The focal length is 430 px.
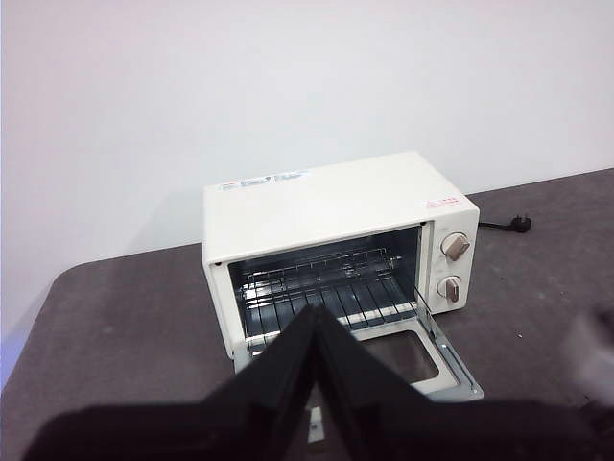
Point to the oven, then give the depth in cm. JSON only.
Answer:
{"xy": [336, 202], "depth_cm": 61.0}

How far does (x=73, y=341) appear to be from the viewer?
71.4cm

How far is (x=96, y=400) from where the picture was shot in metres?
0.613

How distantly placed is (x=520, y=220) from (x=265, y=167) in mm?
519

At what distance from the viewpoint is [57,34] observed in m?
0.690

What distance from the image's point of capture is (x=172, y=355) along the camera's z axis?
67.2cm

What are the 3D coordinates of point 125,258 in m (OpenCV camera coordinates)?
(-0.392, 0.057, 0.905)

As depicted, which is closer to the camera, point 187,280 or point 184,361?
point 184,361

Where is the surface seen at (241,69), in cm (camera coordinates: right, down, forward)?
(-13.0, -28.5, 77.1)

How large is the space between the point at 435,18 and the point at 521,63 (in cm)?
21.4

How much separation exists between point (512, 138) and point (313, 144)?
44.5cm

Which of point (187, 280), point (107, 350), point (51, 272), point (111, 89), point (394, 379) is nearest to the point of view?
point (394, 379)

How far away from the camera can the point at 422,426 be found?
0.053 meters

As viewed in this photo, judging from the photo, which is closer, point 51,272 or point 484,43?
point 484,43

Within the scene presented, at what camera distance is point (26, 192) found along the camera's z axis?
809 millimetres

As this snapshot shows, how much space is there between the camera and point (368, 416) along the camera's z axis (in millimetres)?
61

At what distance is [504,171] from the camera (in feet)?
3.273

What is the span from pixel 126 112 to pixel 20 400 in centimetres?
48.3
